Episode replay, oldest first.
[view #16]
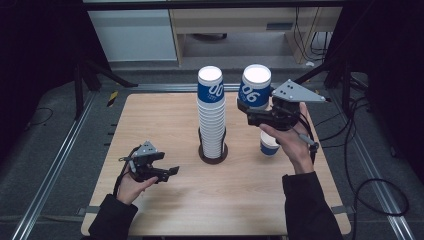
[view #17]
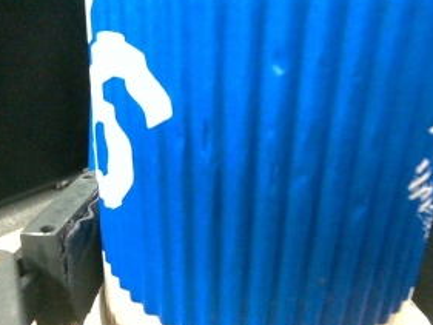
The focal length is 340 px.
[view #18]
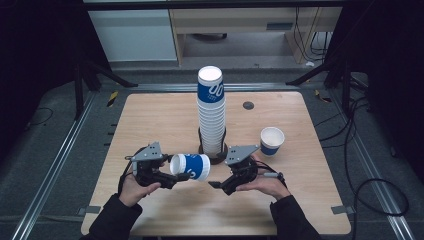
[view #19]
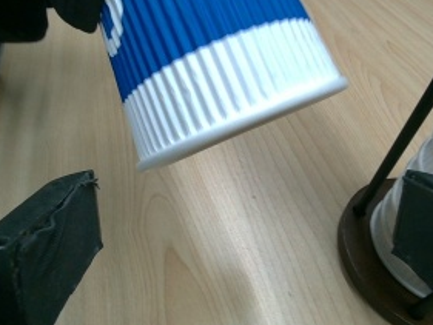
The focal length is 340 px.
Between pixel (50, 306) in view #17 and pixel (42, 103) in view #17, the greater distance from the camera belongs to pixel (42, 103) in view #17.
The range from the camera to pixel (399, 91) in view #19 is thirty-two centimetres.
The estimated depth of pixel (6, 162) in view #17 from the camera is one hundred thirty-three centimetres.
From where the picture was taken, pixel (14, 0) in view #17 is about one hundred thirteen centimetres away.
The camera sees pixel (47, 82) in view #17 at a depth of one hundred thirty-two centimetres.
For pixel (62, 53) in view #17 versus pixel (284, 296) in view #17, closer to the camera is pixel (284, 296) in view #17.
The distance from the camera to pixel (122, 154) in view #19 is twenty-six centimetres.
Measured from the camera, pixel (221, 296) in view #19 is nineteen centimetres away.
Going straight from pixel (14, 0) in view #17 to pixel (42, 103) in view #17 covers thirty-eight centimetres.
